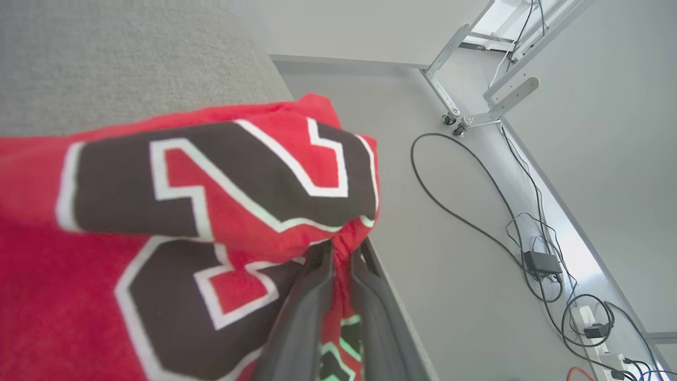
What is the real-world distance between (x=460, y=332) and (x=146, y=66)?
0.594 meters

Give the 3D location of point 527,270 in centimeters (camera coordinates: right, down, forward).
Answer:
(45.4, 19.0, 61.6)

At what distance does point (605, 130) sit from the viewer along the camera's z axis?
2.032 feet

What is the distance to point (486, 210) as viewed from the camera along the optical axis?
0.664 metres

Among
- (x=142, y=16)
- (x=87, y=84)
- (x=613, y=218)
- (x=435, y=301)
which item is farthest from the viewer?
(x=613, y=218)

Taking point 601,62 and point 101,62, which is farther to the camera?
point 601,62

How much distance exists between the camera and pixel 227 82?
20.3 cm

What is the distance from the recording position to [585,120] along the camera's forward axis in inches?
25.51

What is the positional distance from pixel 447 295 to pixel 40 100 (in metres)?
0.594

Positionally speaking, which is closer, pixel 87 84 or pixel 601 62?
pixel 87 84

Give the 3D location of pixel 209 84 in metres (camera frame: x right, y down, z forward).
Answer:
(-0.096, -0.080, 0.196)

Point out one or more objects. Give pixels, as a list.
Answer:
- garment (211, 185)

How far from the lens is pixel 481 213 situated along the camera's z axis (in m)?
0.651

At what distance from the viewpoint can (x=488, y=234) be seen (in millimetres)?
622

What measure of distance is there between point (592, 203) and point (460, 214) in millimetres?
359

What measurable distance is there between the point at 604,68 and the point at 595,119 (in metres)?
0.122

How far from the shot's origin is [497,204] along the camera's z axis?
693mm

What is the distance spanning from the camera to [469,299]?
528 millimetres
